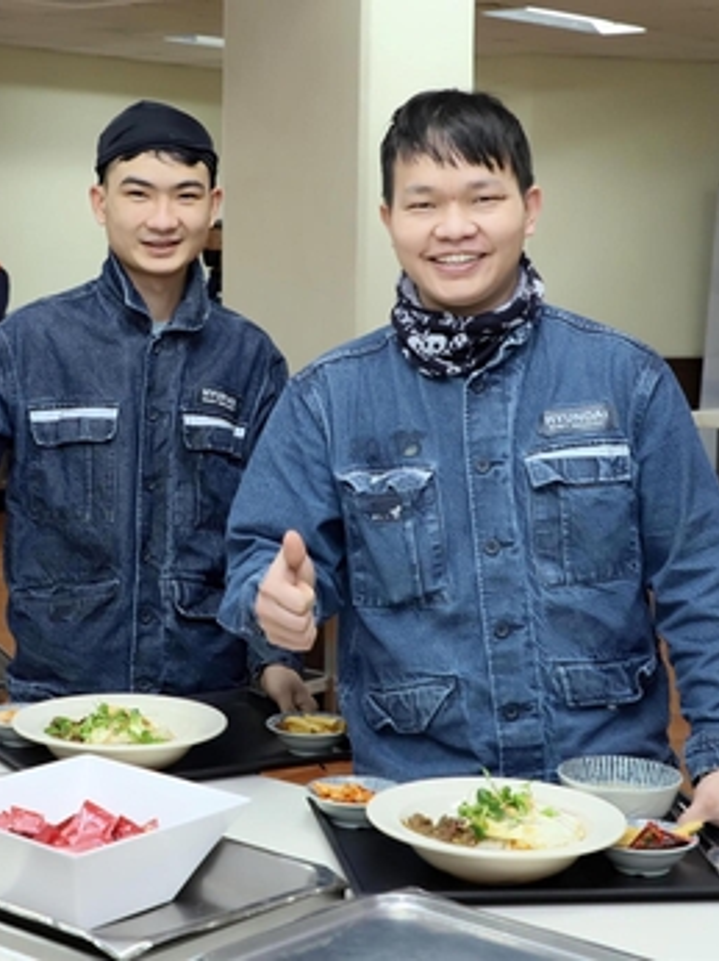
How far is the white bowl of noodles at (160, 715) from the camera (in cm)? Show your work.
Edges: (12, 716), (216, 738)
Real span ≈ 27.8 cm
Apparent span = √((216 − 12)² + (738 − 716)²) = 205 px
Focal length ≈ 1760 px
Depth = focal length × real span / apparent span = 1760 × 27.8 / 205 = 238.7 cm
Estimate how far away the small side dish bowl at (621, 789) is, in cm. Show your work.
Edges: (557, 769), (678, 794)
Real span ≈ 14.4 cm
Apparent span = √((678 − 557)² + (794 − 769)²) = 124 px
Depth = focal length × real span / apparent span = 1760 × 14.4 / 124 = 204.4 cm
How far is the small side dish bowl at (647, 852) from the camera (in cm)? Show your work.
Edges: (607, 856), (696, 827)
Real span ≈ 9.9 cm
Apparent span = √((696 − 607)² + (856 − 827)²) = 94 px
Depth = focal length × real span / apparent span = 1760 × 9.9 / 94 = 185.4 cm
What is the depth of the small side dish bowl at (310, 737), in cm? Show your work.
Edges: (265, 725), (345, 723)
Real span ≈ 11.0 cm
Apparent span = √((345 − 265)² + (725 − 723)²) = 80 px
Depth = focal length × real span / apparent span = 1760 × 11.0 / 80 = 242.0 cm
